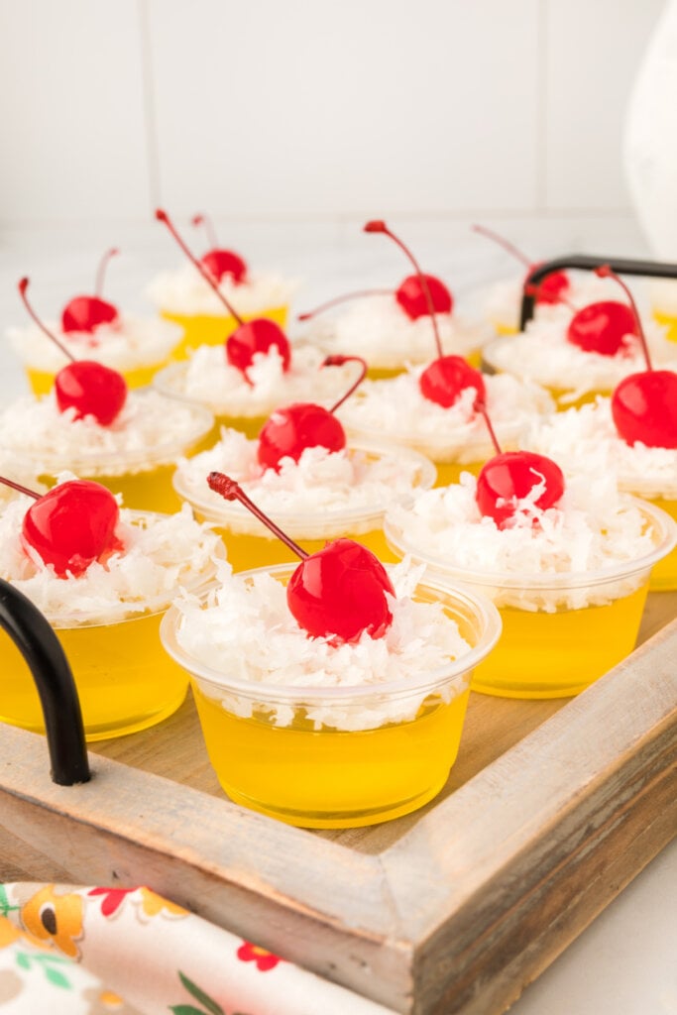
(1) Is the breadth of the clear plastic cup near (x=352, y=733) smaller than 9 centimetres? True or false?
Solution: True.
(2) The plastic cup rim near (x=342, y=692) or the maraschino cherry near (x=441, y=368), which one's closer?
Solution: plastic cup rim
(3) Need depth of the clear plastic cup near (x=352, y=733) from the camera. Give it in cm. Leave out the unit.
Solution: 36.9
(4) So how long's the plastic cup rim near (x=342, y=692) (cm)? Leave out the unit.
Solution: 6.0
(5) So how long's the maraschino cherry near (x=441, y=368) (cm)? Leave out the unit.
Solution: 5.2
